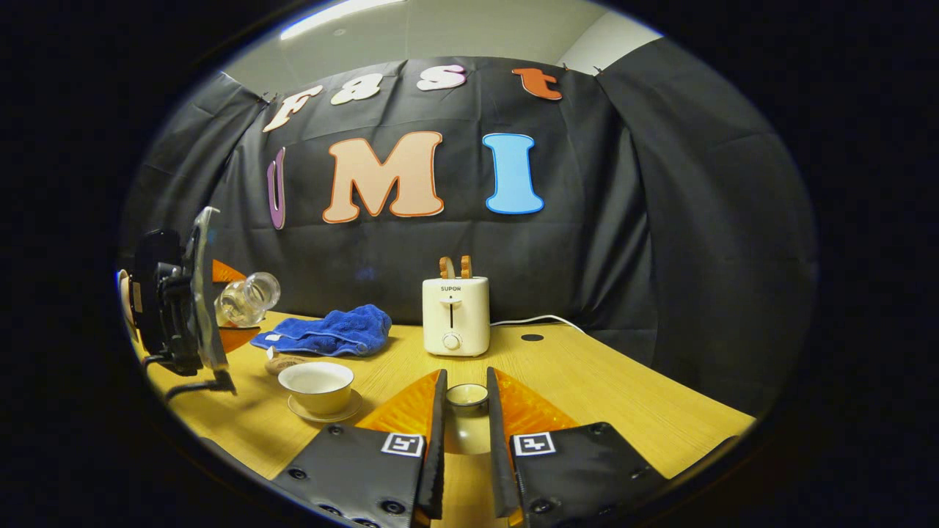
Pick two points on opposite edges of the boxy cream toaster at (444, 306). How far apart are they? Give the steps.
True size ~ 13.2 cm
Opposite edges: (421, 308), (488, 305)
Size in the image = sqrt((488 - 421)**2 + (308 - 305)**2) = 67 px
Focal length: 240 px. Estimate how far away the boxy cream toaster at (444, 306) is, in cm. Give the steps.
Distance = focal length * true size / size in the image = 240 * 13.2 / 67 = 47.3 cm
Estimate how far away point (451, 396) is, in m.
0.120
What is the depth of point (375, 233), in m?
0.675
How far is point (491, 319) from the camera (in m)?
0.697
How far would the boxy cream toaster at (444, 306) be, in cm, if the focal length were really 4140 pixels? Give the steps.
Distance = focal length * true size / size in the image = 4140 * 13.2 / 67 = 815.6 cm
